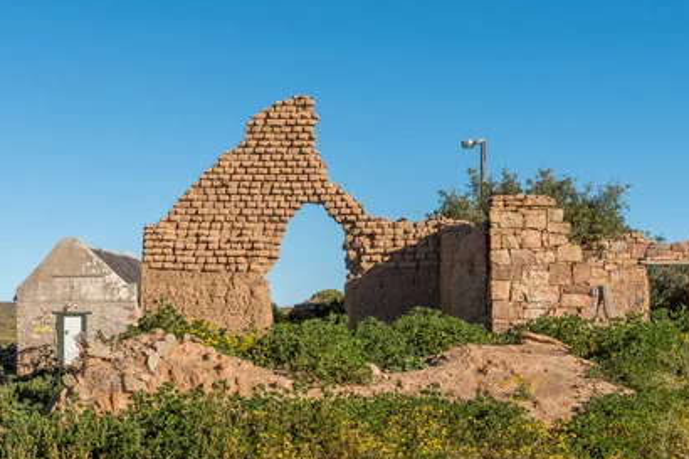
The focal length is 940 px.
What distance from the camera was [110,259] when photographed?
1592cm

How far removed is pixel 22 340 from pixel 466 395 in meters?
7.55

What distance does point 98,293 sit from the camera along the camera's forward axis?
1476 centimetres

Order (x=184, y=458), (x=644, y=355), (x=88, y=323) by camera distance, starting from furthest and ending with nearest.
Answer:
(x=88, y=323), (x=644, y=355), (x=184, y=458)

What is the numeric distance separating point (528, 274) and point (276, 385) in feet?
20.4

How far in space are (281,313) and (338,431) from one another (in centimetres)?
1236

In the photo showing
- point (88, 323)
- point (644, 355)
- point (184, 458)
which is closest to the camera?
point (184, 458)

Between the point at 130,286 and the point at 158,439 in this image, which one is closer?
the point at 158,439

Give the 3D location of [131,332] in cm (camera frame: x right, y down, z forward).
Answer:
(-299, 144, 1308)

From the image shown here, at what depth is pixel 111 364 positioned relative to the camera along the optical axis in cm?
1035

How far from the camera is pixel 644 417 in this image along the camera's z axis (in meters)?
9.84

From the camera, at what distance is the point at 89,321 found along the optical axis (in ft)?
47.9

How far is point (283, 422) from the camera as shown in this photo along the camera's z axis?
898 centimetres

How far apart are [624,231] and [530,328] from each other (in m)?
9.80

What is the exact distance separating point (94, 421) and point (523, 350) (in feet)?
20.6

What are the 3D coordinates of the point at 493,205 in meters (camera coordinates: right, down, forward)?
(2.38, -0.38, 15.22)

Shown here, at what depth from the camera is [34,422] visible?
895cm

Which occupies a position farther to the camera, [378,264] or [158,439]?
[378,264]

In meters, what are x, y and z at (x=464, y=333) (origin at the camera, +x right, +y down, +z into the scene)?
(1.73, 1.51, 13.77)

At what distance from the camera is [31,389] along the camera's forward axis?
36.8 feet

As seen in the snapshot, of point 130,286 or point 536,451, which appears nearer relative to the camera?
point 536,451

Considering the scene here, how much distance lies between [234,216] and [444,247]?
3.71 meters

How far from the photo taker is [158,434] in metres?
8.78
